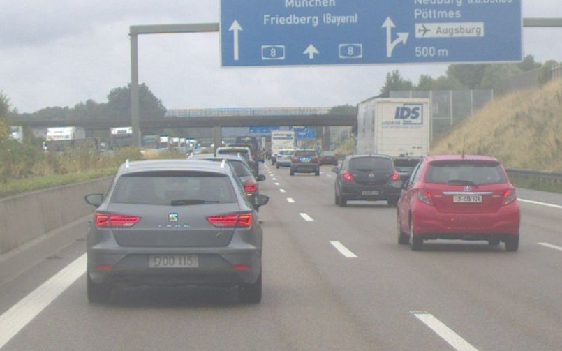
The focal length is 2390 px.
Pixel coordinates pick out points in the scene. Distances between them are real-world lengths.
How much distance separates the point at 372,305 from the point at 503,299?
6.16 ft

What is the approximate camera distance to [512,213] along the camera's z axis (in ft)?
116

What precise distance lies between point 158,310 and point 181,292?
93 centimetres

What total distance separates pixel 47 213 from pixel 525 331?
11.9 meters

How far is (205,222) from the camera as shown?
70.9 feet

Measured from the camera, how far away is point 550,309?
911 inches

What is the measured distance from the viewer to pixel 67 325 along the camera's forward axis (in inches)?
812

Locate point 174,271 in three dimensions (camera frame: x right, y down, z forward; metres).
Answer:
(-0.97, 0.86, 21.60)

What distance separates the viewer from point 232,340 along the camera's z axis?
18.9 m

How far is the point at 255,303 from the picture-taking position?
21548 millimetres

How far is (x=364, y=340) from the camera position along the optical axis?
62.5 ft

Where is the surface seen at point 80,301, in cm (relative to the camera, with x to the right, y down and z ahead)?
(-198, 124, 2363)

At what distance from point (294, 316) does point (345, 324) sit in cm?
95

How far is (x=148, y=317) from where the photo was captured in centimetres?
2154

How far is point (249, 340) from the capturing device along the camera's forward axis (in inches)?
744

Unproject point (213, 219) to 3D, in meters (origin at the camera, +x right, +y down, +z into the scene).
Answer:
(-0.61, 0.39, 21.56)
